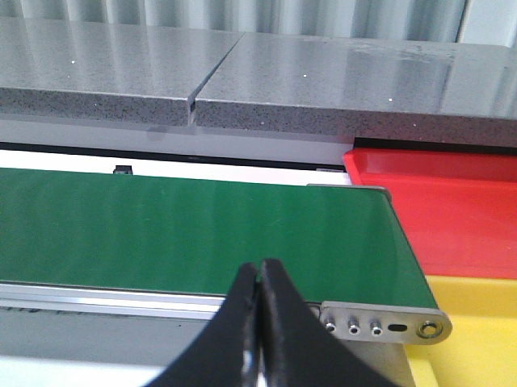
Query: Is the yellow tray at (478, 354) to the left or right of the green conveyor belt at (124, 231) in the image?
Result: right
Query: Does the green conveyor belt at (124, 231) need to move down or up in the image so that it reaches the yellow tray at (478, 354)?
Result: down
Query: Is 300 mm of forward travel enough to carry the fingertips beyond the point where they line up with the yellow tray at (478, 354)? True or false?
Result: true
